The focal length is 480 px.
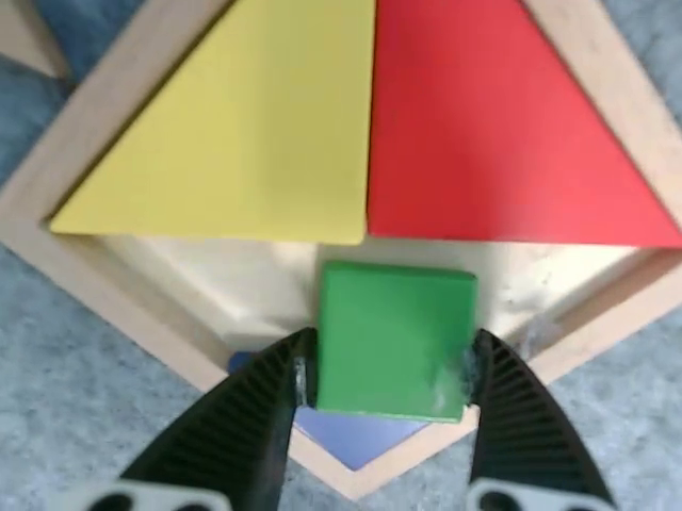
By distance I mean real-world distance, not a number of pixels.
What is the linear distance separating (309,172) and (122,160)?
3.7 centimetres

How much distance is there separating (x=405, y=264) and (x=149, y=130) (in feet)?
0.200

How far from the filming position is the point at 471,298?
0.355 feet

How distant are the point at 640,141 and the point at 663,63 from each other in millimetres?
17

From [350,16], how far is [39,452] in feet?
0.506

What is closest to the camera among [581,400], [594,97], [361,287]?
[594,97]

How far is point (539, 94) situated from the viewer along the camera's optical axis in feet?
0.289

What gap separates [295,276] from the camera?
0.376 feet

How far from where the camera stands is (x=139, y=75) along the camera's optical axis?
90 millimetres

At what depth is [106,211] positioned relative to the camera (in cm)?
9.9

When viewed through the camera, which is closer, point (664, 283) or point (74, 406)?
point (664, 283)

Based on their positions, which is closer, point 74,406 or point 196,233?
point 196,233

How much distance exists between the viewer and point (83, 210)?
0.100m

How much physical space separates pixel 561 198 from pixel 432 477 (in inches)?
3.75

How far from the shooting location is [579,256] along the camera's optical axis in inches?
4.33

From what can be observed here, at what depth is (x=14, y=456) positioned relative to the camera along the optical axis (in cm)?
14.9

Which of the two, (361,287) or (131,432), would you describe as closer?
(361,287)

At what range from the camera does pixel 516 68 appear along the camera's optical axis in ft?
0.283

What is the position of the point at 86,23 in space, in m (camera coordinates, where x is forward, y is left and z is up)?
(0.094, 0.052, 0.045)

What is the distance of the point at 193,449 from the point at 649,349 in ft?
0.366

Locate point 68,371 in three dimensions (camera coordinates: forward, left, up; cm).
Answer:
(13.3, 7.8, -3.2)

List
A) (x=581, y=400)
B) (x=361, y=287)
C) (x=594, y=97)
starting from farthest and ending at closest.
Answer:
(x=581, y=400) > (x=361, y=287) > (x=594, y=97)

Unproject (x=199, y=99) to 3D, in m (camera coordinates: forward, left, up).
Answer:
(0.090, 0.029, 0.029)
